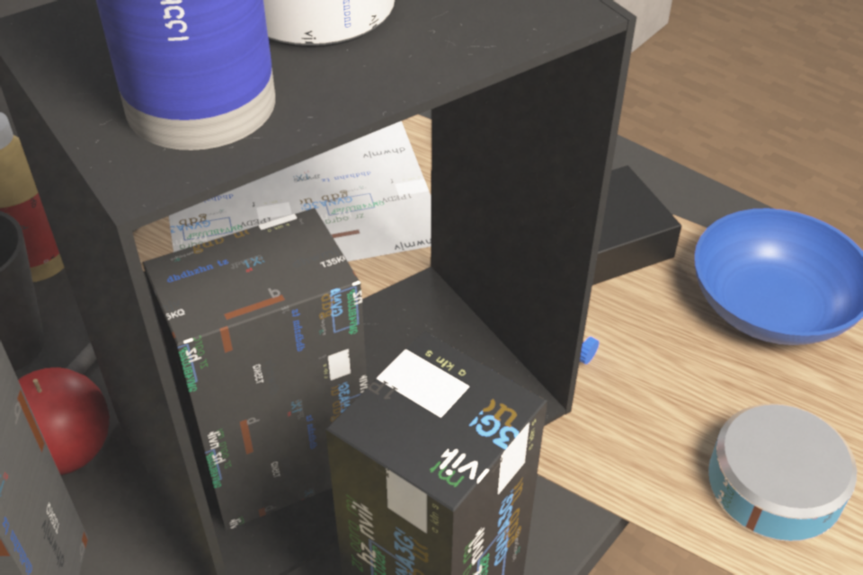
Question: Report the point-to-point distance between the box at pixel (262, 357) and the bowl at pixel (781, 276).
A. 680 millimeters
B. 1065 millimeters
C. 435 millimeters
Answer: C

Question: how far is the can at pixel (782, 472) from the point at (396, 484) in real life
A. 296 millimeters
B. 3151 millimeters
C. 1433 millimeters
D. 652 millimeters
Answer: A

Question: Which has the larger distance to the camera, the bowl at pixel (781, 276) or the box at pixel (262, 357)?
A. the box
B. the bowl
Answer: B

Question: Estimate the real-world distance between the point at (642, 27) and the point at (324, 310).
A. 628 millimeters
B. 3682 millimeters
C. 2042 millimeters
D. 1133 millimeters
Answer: C

